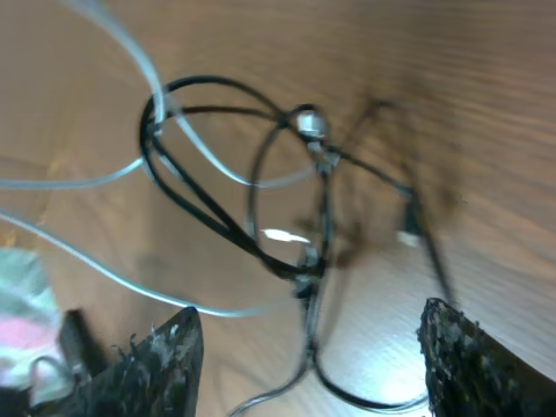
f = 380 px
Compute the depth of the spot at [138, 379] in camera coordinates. about 6.9 centimeters
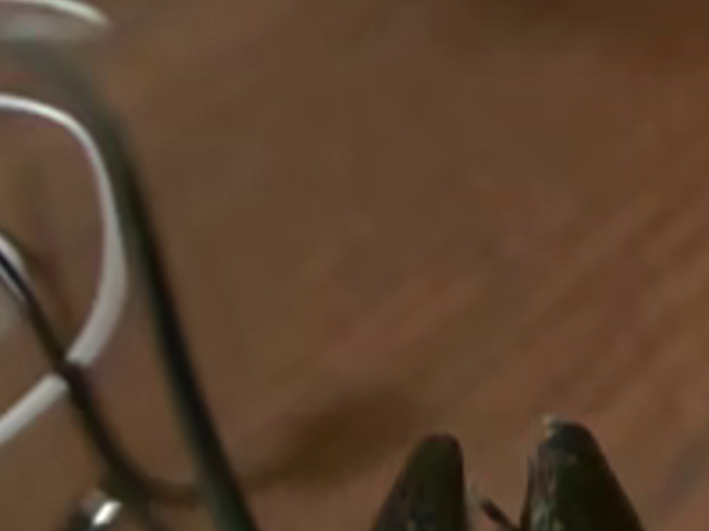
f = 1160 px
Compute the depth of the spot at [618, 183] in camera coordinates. about 31.5 centimeters
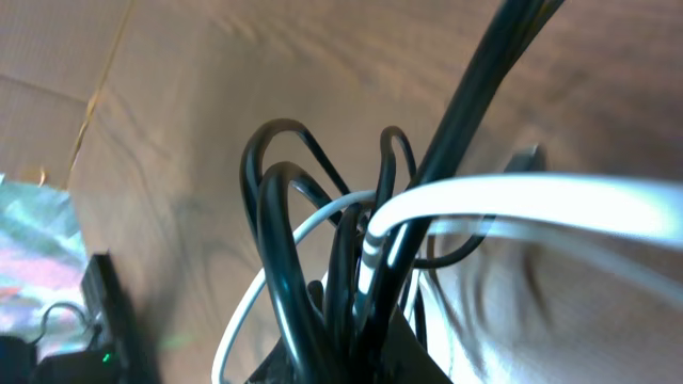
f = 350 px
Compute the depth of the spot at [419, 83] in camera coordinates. about 23.6 centimeters
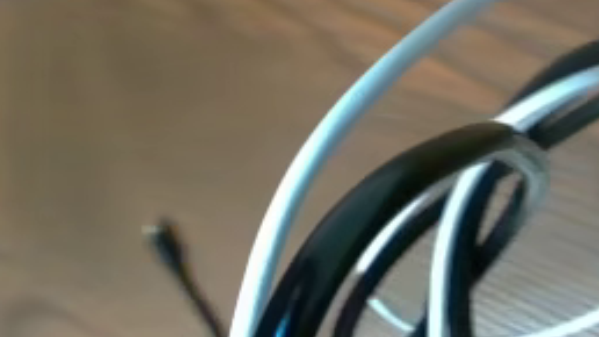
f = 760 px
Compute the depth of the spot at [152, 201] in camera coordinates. about 39.6 centimeters
